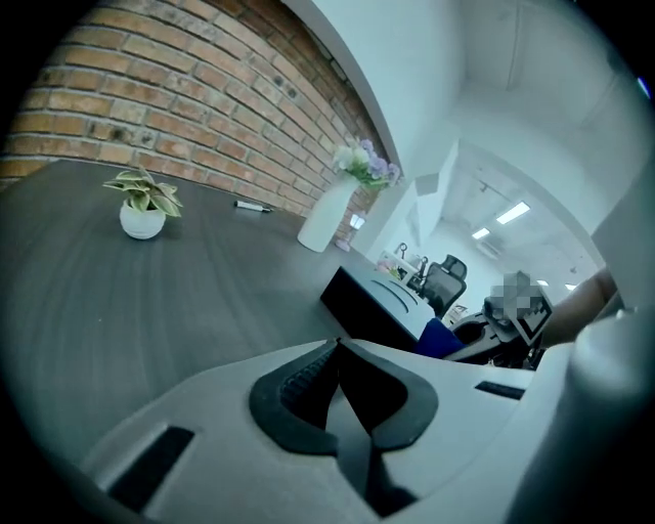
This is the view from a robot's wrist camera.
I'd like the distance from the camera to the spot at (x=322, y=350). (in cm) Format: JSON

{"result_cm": 9.1}

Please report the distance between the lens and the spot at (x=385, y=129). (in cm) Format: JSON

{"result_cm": 67.0}

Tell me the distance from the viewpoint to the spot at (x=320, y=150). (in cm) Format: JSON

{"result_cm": 64.7}

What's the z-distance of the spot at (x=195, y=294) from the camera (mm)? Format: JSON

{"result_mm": 130}

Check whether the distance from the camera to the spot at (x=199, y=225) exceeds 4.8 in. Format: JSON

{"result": true}

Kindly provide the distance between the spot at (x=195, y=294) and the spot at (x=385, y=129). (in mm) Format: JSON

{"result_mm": 1038}

